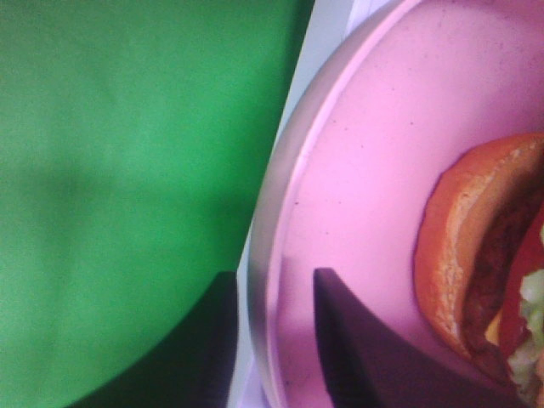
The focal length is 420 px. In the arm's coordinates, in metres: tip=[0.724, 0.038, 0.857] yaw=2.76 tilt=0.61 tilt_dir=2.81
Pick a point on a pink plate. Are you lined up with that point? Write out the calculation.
Pink plate: pixel (365, 127)
Where the gripper would land if it went straight down: (270, 315)
Error right in the image ≈ 0.055 m
Error up in the image ≈ 0.045 m
Image right, in the arm's axes = (cos(yaw), sin(yaw)) = (cos(2.76), sin(2.76)) = (-0.928, 0.372)
Image up, in the arm's axes = (-sin(yaw), cos(yaw)) = (-0.372, -0.928)
Move = error right × image right + error up × image up = 0.055 × (-0.928, 0.372) + 0.045 × (-0.372, -0.928) = (-0.068, -0.021) m
New position = tip + move = (0.724, 0.038) + (-0.068, -0.021) = (0.656, 0.017) m
Distance to move = √((-0.068)² + (-0.021)²) = 0.071 m
Lined up (within 0.02 m)? 0.071 ≥ 0.02, so no
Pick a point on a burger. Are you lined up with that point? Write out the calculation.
Burger: pixel (484, 256)
Where the gripper would land if it went straight down: (270, 315)
Error right in the image ≈ 0.097 m
Error up in the image ≈ -0.006 m (measured in the arm's xy plane; from this camera angle, the point appears above the landing spot)
Image right, in the arm's axes = (cos(yaw), sin(yaw)) = (cos(2.76), sin(2.76)) = (-0.928, 0.372)
Image up, in the arm's axes = (-sin(yaw), cos(yaw)) = (-0.372, -0.928)
Move = error right × image right + error up × image up = 0.097 × (-0.928, 0.372) + (-0.006) × (-0.372, -0.928) = (-0.088, 0.042) m
New position = tip + move = (0.724, 0.038) + (-0.088, 0.042) = (0.636, 0.080) m
Distance to move = √((-0.088)² + 0.042²) = 0.098 m
Lined up (within 0.02 m)? 0.098 ≥ 0.02, so no
